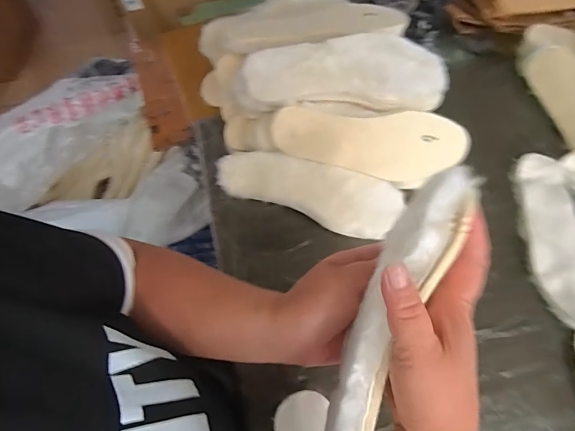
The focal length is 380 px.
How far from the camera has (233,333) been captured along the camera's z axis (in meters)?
0.32

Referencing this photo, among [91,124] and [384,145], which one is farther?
[91,124]

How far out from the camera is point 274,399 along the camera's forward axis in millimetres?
416

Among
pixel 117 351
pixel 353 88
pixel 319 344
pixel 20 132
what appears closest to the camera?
pixel 117 351

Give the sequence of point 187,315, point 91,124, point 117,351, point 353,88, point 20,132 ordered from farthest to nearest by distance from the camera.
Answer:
point 91,124 → point 20,132 → point 353,88 → point 187,315 → point 117,351

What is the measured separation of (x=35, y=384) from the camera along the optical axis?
0.20 meters

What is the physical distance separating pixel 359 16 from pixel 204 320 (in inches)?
19.59

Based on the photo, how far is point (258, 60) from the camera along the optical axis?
502mm

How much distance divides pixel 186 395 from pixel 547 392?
387 millimetres

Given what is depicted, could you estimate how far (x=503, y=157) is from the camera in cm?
57.5

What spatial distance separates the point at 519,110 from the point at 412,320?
59.7 centimetres

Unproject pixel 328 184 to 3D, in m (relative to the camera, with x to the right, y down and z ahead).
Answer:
(0.056, -0.043, 0.518)

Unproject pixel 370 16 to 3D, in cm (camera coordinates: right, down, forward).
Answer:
(12.6, -30.4, 57.5)

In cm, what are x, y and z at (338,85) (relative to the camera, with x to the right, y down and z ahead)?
(6.7, -17.1, 49.5)

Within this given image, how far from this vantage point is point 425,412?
21.0cm

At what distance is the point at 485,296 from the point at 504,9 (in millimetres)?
550

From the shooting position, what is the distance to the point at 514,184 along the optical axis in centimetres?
54.6

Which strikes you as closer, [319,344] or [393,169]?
[319,344]

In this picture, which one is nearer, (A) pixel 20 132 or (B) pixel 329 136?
(B) pixel 329 136

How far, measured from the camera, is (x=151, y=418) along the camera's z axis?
0.25 m

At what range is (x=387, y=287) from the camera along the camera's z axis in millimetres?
218

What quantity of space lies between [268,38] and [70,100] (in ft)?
1.74

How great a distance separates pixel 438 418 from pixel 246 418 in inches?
10.01
